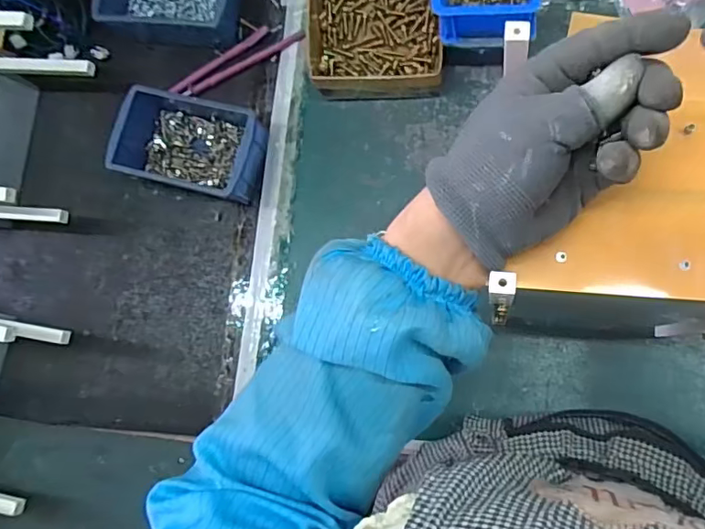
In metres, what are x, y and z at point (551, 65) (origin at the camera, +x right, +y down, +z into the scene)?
(0.097, -0.096, 0.244)

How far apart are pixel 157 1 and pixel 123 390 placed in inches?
17.89

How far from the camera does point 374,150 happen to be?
1.923ft

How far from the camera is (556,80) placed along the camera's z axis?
0.245 metres

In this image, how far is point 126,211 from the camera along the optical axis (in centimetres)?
65.9

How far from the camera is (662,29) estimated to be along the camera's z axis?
0.725 feet

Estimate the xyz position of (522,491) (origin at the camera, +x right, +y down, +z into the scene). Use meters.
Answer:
(0.090, 0.120, 0.264)

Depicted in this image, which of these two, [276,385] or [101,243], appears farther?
[101,243]

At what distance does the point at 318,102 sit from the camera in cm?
61.7

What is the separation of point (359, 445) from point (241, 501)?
2.44 inches

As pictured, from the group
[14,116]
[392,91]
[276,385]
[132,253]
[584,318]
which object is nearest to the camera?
[276,385]

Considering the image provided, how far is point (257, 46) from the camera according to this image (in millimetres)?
656

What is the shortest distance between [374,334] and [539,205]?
0.104 m

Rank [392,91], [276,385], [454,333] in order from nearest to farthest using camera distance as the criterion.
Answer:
[454,333] < [276,385] < [392,91]

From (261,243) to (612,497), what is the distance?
43.6 centimetres

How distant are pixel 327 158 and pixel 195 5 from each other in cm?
25.5

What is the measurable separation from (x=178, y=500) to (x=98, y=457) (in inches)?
15.31

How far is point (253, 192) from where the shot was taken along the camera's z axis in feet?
2.007

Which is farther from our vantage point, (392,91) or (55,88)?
(55,88)

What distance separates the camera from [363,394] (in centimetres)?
28.2

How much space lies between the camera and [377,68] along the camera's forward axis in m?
0.585

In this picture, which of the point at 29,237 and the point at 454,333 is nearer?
the point at 454,333

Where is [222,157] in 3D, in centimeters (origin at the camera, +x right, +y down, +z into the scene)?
(-13.5, -11.6, 61.9)
